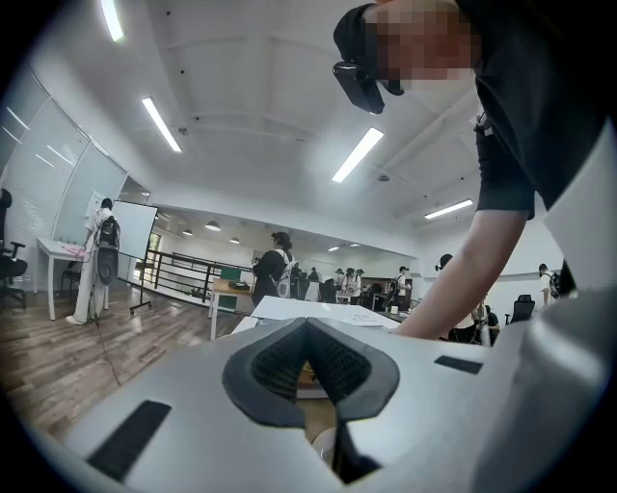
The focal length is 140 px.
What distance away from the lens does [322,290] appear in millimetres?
3074

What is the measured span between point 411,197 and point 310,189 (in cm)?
281.2

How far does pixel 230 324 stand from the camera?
7.700 feet

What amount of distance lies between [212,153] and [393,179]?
15.153 feet

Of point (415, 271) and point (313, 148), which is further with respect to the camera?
point (415, 271)

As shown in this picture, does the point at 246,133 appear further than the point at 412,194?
No

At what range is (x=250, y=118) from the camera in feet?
7.163

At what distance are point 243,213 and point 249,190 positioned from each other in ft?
2.040

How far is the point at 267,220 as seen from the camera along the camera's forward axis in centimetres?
330.4

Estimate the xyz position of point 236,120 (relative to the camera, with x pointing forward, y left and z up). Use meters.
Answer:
(2.211, 1.398, 2.525)

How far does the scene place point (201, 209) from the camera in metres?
2.948

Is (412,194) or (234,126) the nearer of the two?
(234,126)

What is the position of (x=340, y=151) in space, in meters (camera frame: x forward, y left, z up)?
(2.713, -0.720, 2.005)

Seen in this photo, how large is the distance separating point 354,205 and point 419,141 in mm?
2316

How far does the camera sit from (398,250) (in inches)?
163.69

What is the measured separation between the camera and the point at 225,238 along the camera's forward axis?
5.614 m

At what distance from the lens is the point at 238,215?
315.6 centimetres
